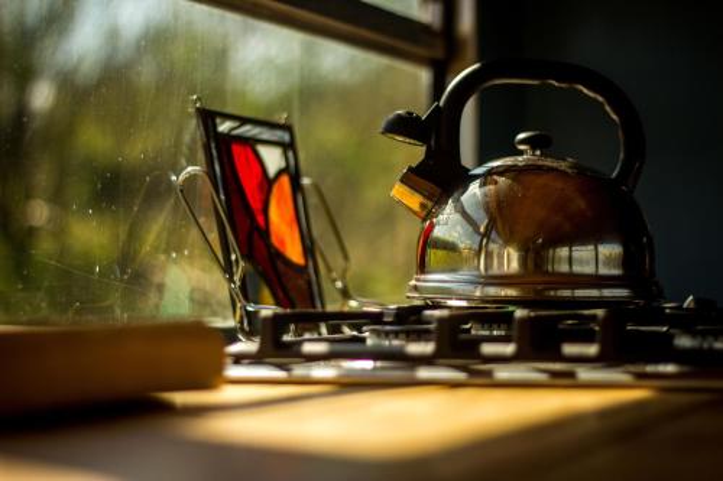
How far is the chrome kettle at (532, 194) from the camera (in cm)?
91.2
